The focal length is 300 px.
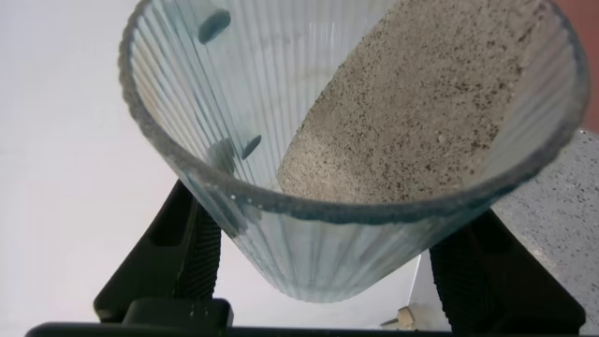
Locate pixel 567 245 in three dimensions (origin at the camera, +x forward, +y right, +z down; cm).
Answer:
(23.5, 21.5, 6.2)

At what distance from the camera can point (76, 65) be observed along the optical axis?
0.838 ft

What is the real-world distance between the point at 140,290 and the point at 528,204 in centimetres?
30.9

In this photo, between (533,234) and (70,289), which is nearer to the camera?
(533,234)

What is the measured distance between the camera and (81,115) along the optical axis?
0.925 ft

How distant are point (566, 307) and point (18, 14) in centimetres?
34.6

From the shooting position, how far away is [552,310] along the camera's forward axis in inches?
2.53

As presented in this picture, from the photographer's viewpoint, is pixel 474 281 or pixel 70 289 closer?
pixel 474 281

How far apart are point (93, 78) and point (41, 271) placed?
284 mm

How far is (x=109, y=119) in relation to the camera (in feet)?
0.948

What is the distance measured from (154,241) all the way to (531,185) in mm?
291

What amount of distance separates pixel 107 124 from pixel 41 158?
0.079 meters

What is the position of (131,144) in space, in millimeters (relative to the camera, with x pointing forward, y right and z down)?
(311, -167, -24)

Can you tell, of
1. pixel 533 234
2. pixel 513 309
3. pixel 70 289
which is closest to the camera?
pixel 513 309

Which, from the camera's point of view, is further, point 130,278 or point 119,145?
point 119,145

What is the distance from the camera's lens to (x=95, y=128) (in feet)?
0.959

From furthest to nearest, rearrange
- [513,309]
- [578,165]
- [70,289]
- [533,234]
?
1. [70,289]
2. [533,234]
3. [578,165]
4. [513,309]

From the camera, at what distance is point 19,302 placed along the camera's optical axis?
403mm

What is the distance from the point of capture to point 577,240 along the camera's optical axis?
225mm

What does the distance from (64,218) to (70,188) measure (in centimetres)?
4.8

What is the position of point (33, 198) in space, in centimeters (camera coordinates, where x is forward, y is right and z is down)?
(32.4, -28.2, 3.4)

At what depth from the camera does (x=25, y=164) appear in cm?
30.1

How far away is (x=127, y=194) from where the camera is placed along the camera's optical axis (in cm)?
34.7
